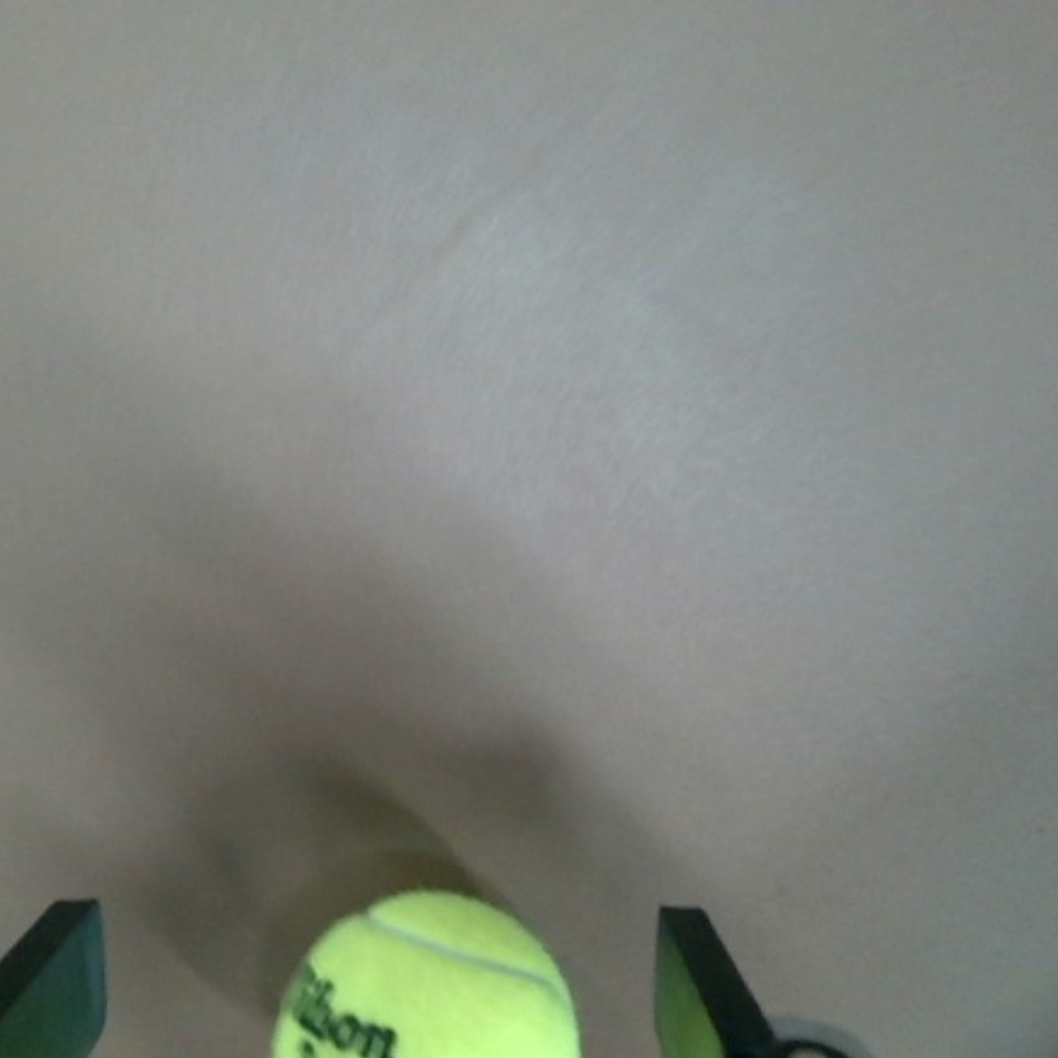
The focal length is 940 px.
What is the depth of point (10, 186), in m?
0.21
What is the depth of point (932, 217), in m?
0.21
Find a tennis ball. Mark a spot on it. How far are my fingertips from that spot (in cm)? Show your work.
Where the fingertips would meet: pixel (389, 930), depth ≈ 16.4 cm
Tennis ball: pixel (426, 1025), depth ≈ 16.9 cm
Ahead = object depth - fingertip depth = 16.9 - 16.4 = 0.5 cm
Right of the fingertips ≈ 0.6 cm
Down from the fingertips ≈ 1.9 cm
Distance = sqrt(ahead^2 + right^2 + down^2) = sqrt(0.5^2 + 0.6^2 + 1.9^2) = 2.1 cm
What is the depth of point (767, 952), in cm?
23.9
